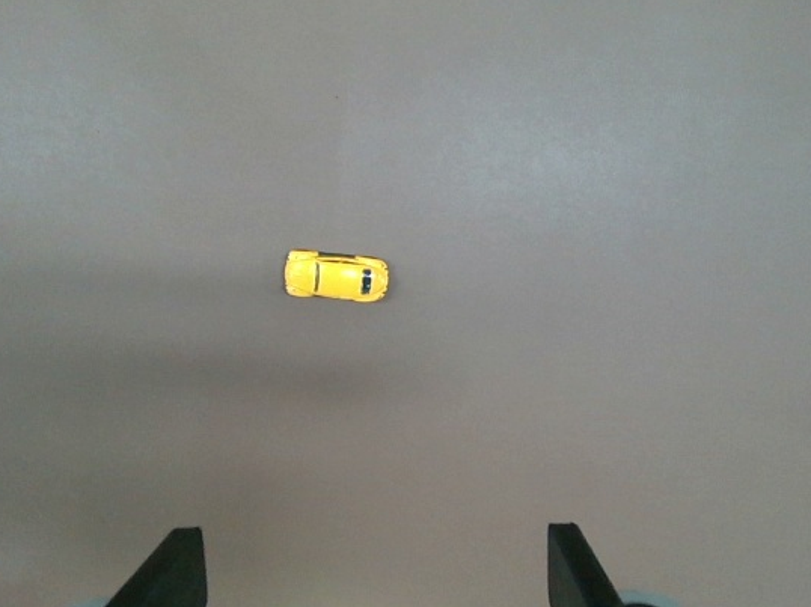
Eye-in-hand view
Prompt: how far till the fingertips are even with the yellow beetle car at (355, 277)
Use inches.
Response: 16 inches along the approach axis.

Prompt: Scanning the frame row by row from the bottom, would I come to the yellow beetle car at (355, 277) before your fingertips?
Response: No.

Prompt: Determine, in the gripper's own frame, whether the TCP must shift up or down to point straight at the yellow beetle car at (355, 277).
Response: Move the gripper up.

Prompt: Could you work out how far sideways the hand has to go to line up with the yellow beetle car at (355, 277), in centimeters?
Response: Best guess: 5 centimeters to the left.

